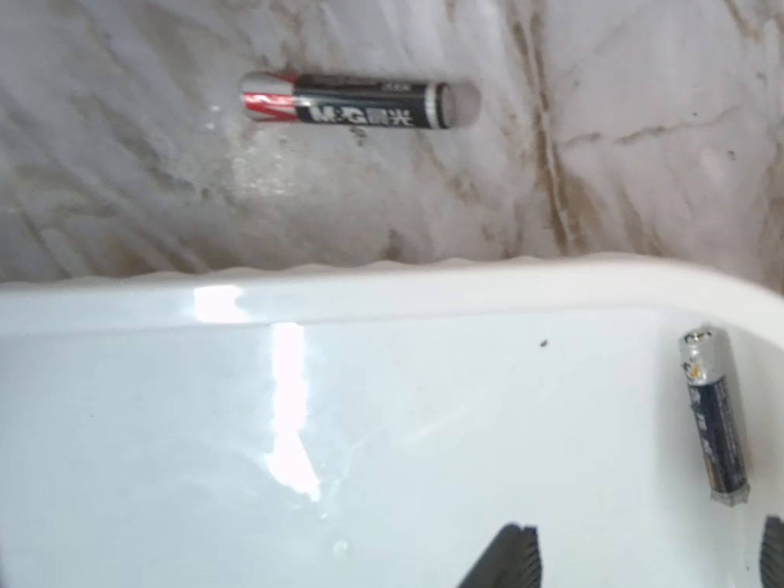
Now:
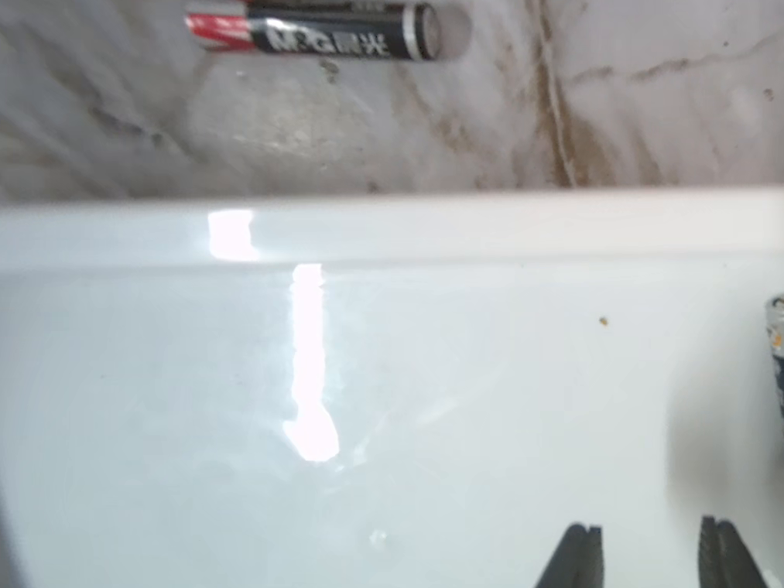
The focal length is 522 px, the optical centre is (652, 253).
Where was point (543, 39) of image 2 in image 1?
[542, 109]
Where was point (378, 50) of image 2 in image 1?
[403, 122]
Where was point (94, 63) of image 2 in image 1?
[153, 129]
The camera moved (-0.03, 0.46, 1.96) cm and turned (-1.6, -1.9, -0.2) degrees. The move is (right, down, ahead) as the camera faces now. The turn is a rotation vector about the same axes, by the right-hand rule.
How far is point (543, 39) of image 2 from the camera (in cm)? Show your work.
In image 1: (542, 109)
Lens distortion: small, but non-square pixels can throw off triangulation
Depth ≈ 10.5 cm
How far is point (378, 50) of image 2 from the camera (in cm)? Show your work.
In image 1: (403, 122)
Lens distortion: small, but non-square pixels can throw off triangulation
Depth ≈ 9.7 cm
